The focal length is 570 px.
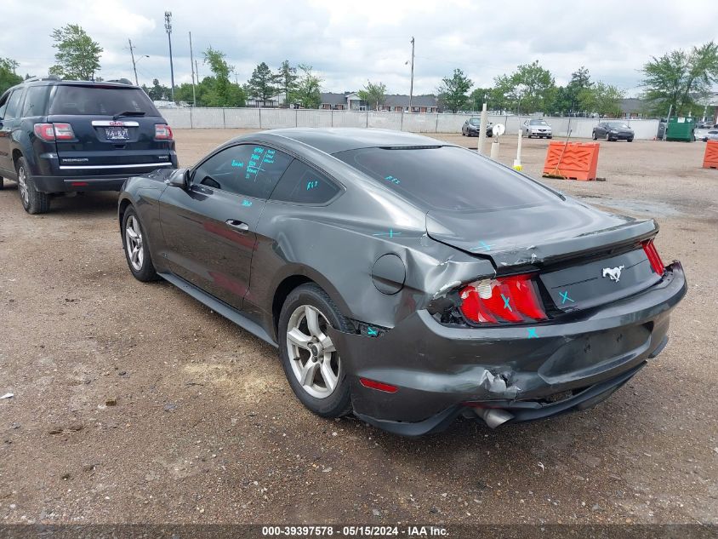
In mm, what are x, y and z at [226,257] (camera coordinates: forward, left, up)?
(3800, 882, 79)

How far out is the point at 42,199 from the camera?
825 cm

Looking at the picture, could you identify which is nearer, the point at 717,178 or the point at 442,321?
the point at 442,321

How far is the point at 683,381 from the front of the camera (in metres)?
3.72

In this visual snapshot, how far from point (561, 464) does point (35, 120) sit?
784 centimetres

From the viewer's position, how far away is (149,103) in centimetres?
847

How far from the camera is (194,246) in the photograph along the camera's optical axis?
13.7 feet

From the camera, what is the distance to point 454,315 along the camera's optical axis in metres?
2.40

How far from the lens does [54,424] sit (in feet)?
10.0

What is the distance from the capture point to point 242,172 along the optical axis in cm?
393

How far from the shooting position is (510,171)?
12.7ft

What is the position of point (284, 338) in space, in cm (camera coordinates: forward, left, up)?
(330, 43, -40)

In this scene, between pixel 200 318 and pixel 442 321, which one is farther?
pixel 200 318

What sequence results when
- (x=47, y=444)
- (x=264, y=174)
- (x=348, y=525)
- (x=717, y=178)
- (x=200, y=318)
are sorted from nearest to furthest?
(x=348, y=525), (x=47, y=444), (x=264, y=174), (x=200, y=318), (x=717, y=178)

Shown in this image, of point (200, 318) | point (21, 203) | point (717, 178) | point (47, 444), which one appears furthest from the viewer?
point (717, 178)

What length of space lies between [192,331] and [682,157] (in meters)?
27.3

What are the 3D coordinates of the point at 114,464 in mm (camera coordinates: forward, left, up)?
(2743, 1177, -938)

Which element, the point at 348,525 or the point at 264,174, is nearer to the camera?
the point at 348,525

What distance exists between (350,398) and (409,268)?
0.82 metres

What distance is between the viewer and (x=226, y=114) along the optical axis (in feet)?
148

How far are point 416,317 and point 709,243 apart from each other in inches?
271

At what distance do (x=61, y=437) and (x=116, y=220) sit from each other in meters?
5.92

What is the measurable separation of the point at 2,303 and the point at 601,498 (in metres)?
4.77
